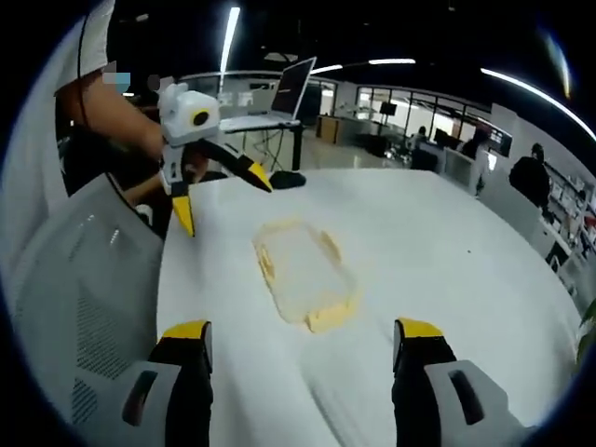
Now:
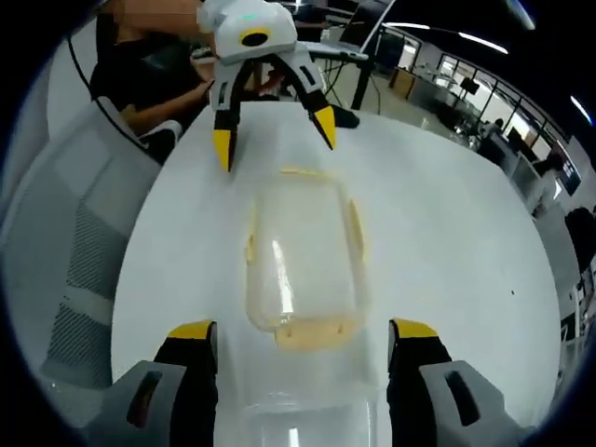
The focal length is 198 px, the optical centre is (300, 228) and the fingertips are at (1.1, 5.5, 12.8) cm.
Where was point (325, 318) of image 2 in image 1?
[334, 303]
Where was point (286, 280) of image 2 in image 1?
[298, 291]
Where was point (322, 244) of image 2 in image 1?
[312, 263]
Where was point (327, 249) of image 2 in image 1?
[316, 265]
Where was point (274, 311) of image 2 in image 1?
[299, 310]
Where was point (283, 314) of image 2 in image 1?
[306, 311]
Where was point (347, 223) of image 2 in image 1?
[323, 245]
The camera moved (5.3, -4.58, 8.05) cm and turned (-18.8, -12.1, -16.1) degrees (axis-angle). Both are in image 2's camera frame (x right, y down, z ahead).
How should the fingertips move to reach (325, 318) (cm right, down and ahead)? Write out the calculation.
Match in image 1: (334, 303)
Lens distortion: small
Corrected for the turn = (334, 303) rotated by (18.8, 12.1, 16.1) degrees = (362, 249)
Disparity in y = 249 - 318 = -69 px
Pixels from centre = 249 - 228 = 21 px
Depth = (focal length · move down - pixels from centre · move ahead) / disparity = (198 · (-4.58) - 21 · 8.05) / (-69) = (-906.84 - 169.05) / (-69) = -1075.89 / (-69) = 15.6 cm
Right of the camera ≈ 2.1 cm
Down from the camera ≈ 7.8 cm
Offset = (right, down, depth) - fingertips = (2.1, 7.8, 15.6) - (1.1, 5.5, 12.8) = (1.0, 2.3, 2.8) cm
Would closing now pinch that exact spot? no
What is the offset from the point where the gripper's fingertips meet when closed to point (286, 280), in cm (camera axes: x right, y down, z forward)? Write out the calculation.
Match in image 1: (298, 291)
Lens distortion: small
Corrected for the turn = (298, 291) rotated by (18.8, 12.1, 16.1) degrees = (331, 228)
Disparity in y = 228 - 280 = -52 px
Pixels from centre = 228 - 228 = 0 px
Depth = (focal length · move down - pixels from centre · move ahead) / disparity = (198 · (-4.58) - 0 · 8.05) / (-52) = (-906.84 - 0) / (-52) = -906.84 / (-52) = 17.4 cm
Right of the camera = (x - centre x) · depth / focal length = (286 - 300) · 17.4 / 198 = -1.2 cm
Down from the camera = (y - centre y) · depth / focal length = (280 - 228) · 17.4 / 198 = 4.6 cm
Offset = (right, down, depth) - fingertips = (-1.2, 4.6, 17.4) - (1.1, 5.5, 12.8) = (-2.3, -0.9, 4.6) cm
Would closing now pinch that exact spot? no
